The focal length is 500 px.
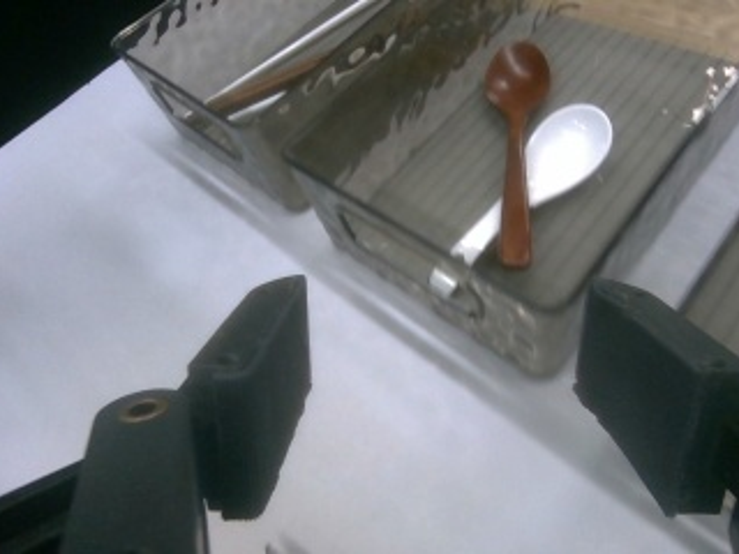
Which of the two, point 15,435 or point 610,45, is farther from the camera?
point 610,45

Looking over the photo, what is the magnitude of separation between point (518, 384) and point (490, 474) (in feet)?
0.141

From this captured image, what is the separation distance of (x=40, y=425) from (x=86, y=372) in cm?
3.6

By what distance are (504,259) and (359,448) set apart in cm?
11.4

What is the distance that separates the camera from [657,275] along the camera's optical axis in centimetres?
24.1

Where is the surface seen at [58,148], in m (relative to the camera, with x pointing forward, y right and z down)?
(0.423, -0.253, -0.105)

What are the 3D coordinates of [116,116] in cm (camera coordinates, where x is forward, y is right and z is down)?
(42.8, -20.9, -13.3)

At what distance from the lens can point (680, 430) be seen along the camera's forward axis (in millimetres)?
69

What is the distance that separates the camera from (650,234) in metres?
0.226

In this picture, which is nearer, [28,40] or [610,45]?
[610,45]

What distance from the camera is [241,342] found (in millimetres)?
74

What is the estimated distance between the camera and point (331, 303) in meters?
0.283

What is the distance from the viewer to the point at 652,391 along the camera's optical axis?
2.94 inches

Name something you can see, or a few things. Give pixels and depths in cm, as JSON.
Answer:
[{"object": "white spoon", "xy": [557, 151], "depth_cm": 27.3}, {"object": "brown spoon", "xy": [516, 139], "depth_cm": 28.2}]

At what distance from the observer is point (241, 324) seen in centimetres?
8.0

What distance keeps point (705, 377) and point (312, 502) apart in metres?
0.202

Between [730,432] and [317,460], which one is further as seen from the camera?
[317,460]

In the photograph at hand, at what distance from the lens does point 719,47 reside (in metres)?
0.300
